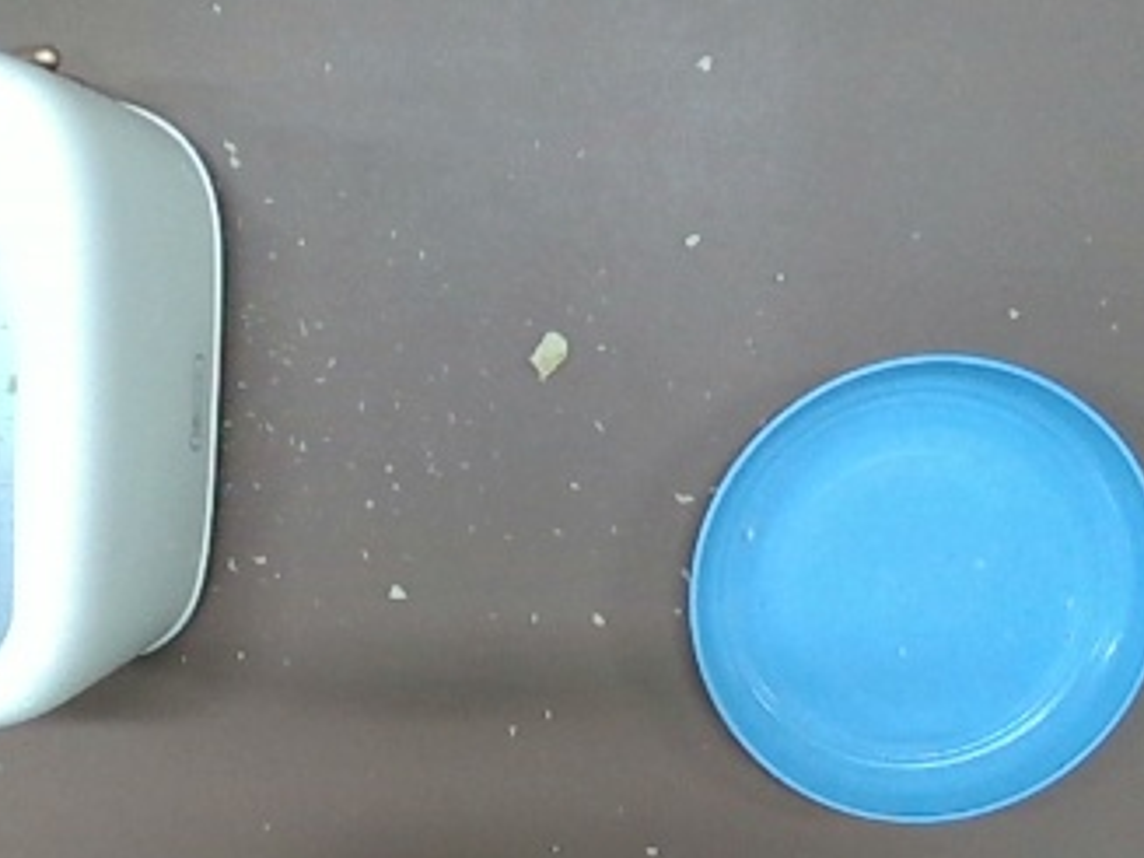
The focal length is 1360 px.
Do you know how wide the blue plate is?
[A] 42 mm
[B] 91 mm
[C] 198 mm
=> [C] 198 mm
